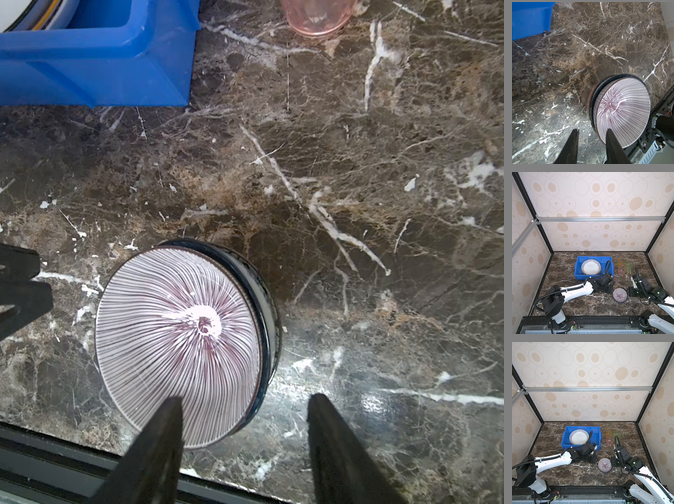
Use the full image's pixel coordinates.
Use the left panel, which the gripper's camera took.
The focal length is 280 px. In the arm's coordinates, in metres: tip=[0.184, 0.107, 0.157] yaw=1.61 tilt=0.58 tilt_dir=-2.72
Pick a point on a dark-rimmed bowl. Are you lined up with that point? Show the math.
Dark-rimmed bowl: pixel (264, 301)
Going straight down, the gripper lands at: (268, 357)
Error right in the image ≈ -0.004 m
Error up in the image ≈ 0.027 m
Image right, in the arm's axes = (cos(yaw), sin(yaw)) = (cos(1.61), sin(1.61)) = (-0.039, 0.999)
Image up, in the arm's axes = (-sin(yaw), cos(yaw)) = (-0.999, -0.039)
Move = error right × image right + error up × image up = -0.004 × (-0.039, 0.999) + 0.027 × (-0.999, -0.039) = (-0.027, -0.005) m
New position = tip + move = (0.184, 0.107) + (-0.027, -0.005) = (0.157, 0.102) m
Distance to move = √((-0.027)² + (-0.005)²) = 0.027 m
Lined up (within 0.02 m)? 0.027 ≥ 0.02, so no
